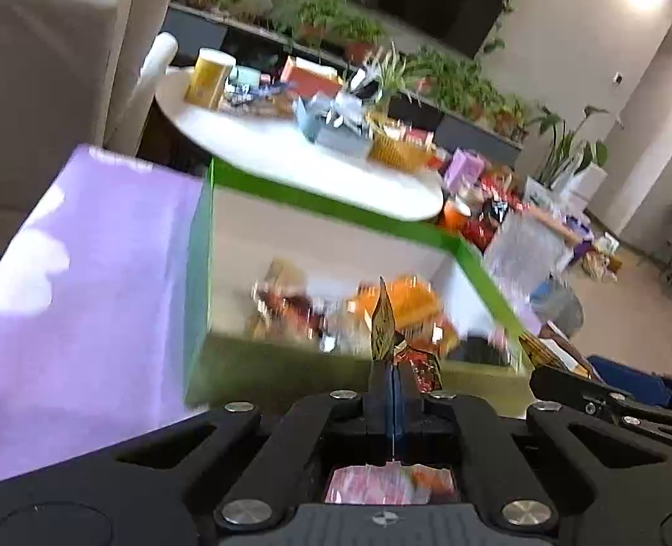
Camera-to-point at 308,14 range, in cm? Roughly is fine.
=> 227 cm
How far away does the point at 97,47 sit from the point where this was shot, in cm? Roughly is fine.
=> 47 cm
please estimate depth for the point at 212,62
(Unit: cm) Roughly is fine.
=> 93 cm
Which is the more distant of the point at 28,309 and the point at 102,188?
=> the point at 102,188
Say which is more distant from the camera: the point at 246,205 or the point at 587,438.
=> the point at 246,205
